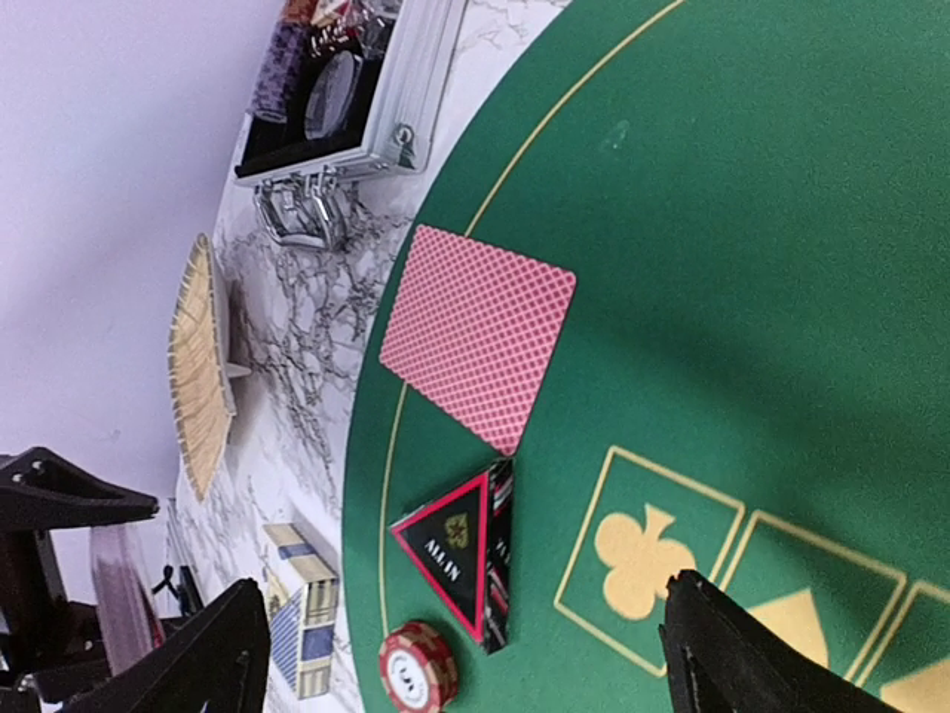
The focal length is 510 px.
From the wrist camera view, how far is the red-backed card from the fingertips?
a: 0.22 metres
b: 0.11 metres

b: 0.11 metres

From fingertips to the dark triangular all-in marker, what's the distance?
a: 0.12 metres
b: 0.08 metres
c: 0.18 metres
d: 0.05 metres

b: 0.08 metres

